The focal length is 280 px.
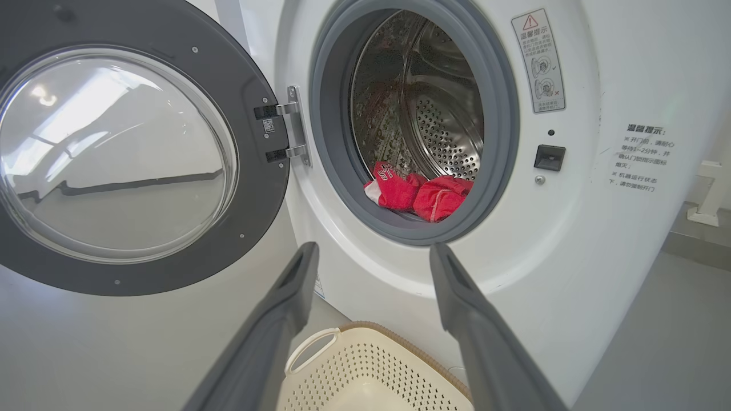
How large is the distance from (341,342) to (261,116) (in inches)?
15.89

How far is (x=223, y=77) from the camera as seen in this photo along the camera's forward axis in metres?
0.401

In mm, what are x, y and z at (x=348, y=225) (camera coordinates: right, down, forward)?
(-28, 39, 515)

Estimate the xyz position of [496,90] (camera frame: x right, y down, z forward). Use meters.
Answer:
(0.122, -0.104, 0.253)

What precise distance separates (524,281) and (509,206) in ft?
0.259

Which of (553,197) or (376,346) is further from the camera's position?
(376,346)

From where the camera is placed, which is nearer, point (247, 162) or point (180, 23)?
point (180, 23)

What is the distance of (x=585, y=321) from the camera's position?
25.8cm

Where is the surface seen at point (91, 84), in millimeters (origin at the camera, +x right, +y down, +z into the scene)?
(-337, -148, 330)

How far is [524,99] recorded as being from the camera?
0.798 feet

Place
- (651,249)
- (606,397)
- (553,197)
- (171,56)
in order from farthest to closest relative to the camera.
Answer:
(606,397) > (171,56) > (553,197) > (651,249)

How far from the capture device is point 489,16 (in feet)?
0.775

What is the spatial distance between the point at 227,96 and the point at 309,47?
14.2 centimetres

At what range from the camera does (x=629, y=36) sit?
0.558 feet

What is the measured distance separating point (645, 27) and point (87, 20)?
0.534m

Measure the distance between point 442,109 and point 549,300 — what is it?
18.51 inches

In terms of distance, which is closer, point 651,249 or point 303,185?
point 651,249

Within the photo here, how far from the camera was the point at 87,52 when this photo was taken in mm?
321

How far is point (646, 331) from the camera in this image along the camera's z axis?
553 millimetres

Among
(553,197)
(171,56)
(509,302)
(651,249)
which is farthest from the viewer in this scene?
(171,56)

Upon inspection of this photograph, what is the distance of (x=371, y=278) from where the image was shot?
494 mm

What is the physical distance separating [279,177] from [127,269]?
276 mm

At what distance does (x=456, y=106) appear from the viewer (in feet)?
2.011
